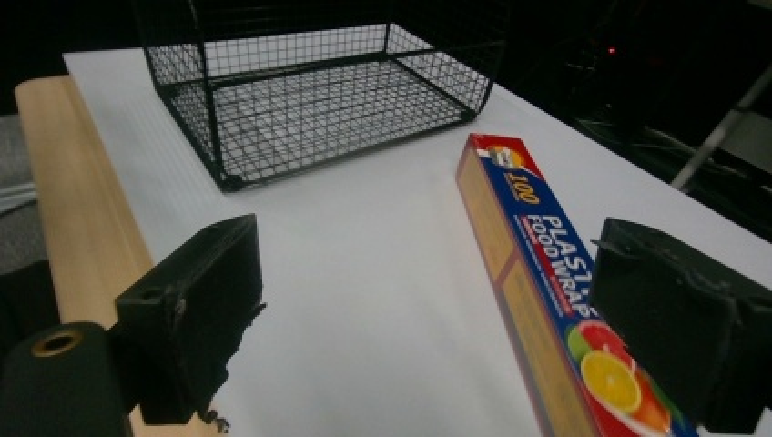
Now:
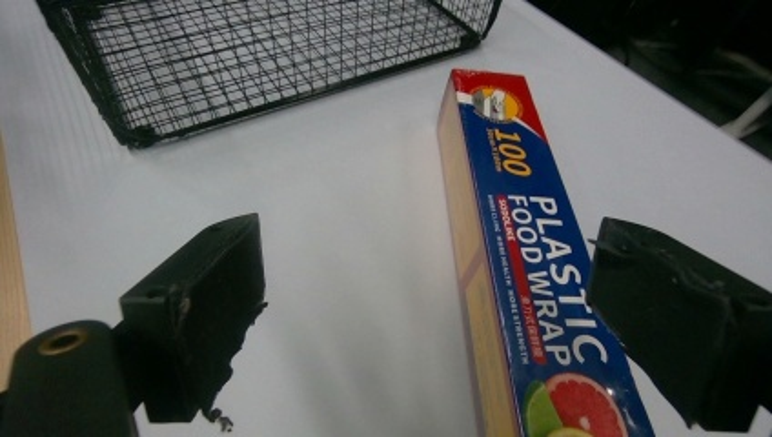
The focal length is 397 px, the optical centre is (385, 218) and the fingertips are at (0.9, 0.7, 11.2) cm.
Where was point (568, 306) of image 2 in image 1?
[581, 282]
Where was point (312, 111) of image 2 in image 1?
[358, 166]
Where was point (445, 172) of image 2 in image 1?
[468, 208]
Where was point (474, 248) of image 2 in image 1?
[507, 252]
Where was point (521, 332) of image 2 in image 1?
[554, 297]
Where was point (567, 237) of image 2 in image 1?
[572, 241]
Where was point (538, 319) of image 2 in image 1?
[563, 290]
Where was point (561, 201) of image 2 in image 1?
[563, 218]
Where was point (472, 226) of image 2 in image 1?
[503, 238]
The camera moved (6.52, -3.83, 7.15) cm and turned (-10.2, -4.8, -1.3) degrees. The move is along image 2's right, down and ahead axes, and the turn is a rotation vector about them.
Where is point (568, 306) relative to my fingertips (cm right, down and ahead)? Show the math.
Match in image 1: (581, 282)
Lens distortion: small
Without the rotation = (581, 282) rotated by (10.2, 4.8, 1.3) degrees = (620, 217)
Shift in y = 217 - 306 = -89 px
Pixels from centre = 217 - 218 = -1 px
Depth = (focal length · move down - pixels from centre · move ahead) / shift = (397 · (-3.83) - (-1) · 7.15) / (-89) = (-1520.51 - (-7.15)) / (-89) = -1513.36 / (-89) = 17.0 cm
Right of the camera = (x - centre x) · depth / focal length = (568 - 385) · 17.0 / 397 = 7.8 cm
Down from the camera = (y - centre y) · depth / focal length = (306 - 218) · 17.0 / 397 = 3.8 cm
Offset = (right, down, depth) - fingertips = (7.8, 3.8, 17.0) - (0.9, 0.7, 11.2) = (6.9, 3.1, 5.8) cm
Would closing now pinch that exact spot? no
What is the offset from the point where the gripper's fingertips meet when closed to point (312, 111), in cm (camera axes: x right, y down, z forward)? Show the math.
Match in image 1: (358, 166)
Lens distortion: small
Without the rotation = (358, 166) rotated by (10.2, 4.8, 1.3) degrees = (393, 91)
Shift in x = 393 - 312 = 81 px
Pixels from centre = 393 - 385 = 8 px
Depth = (focal length · move right - pixels from centre · move ahead) / shift = (397 · 6.52 - 8 · 7.15) / 81 = (2588.44 - 57.2) / 81 = 2531.24 / 81 = 31.2 cm
Right of the camera = (x - centre x) · depth / focal length = (312 - 385) · 31.2 / 397 = -5.7 cm
Down from the camera = (y - centre y) · depth / focal length = (111 - 218) · 31.2 / 397 = -8.4 cm
Offset = (right, down, depth) - fingertips = (-5.7, -8.4, 31.2) - (0.9, 0.7, 11.2) = (-6.6, -9.1, 20.0) cm
Would closing now pinch that exact spot? no
